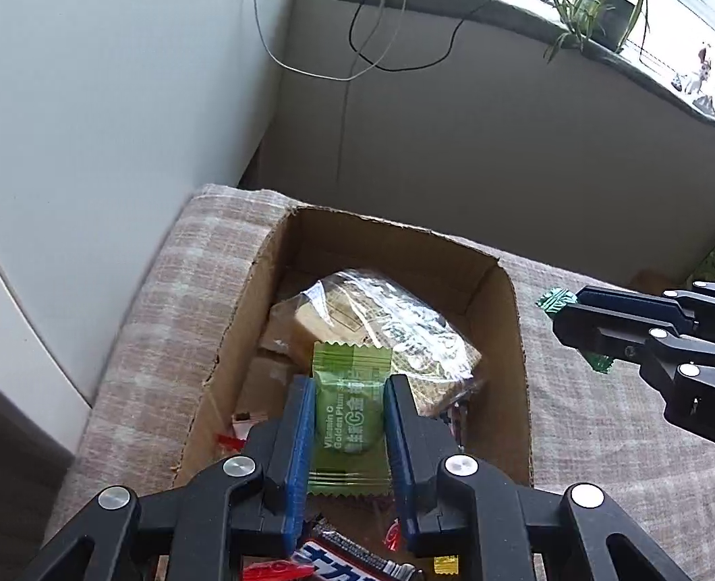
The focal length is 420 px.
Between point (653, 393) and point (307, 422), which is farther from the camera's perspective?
point (653, 393)

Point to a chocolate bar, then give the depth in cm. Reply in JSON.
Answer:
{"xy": [351, 575], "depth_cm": 17.5}

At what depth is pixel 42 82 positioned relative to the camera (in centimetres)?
12.4

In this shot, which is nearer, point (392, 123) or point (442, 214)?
point (392, 123)

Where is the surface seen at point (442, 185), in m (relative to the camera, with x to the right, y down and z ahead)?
(0.166, -0.202, 0.775)

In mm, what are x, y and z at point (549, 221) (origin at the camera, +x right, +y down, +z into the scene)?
(413, -146, 817)

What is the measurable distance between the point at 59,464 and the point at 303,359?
17.4cm

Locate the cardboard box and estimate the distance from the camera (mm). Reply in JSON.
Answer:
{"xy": [513, 345], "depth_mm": 256}

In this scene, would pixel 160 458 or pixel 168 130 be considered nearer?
pixel 160 458

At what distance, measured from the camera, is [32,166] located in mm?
137

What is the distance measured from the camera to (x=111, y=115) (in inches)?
7.63

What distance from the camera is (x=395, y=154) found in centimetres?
73.1

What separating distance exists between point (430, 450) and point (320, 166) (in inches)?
29.07

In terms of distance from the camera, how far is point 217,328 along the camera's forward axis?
0.920 feet

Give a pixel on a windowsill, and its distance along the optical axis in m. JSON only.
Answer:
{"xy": [493, 8], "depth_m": 0.519}

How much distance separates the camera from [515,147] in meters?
0.697

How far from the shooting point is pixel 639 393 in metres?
0.329

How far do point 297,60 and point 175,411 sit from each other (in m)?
0.603

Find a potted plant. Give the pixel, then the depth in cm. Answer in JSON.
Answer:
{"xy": [601, 8], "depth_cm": 46.6}

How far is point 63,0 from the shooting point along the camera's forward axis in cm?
11.2

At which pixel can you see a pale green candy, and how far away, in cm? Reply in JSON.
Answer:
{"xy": [351, 416], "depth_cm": 11.7}

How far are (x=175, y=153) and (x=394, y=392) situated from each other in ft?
0.962
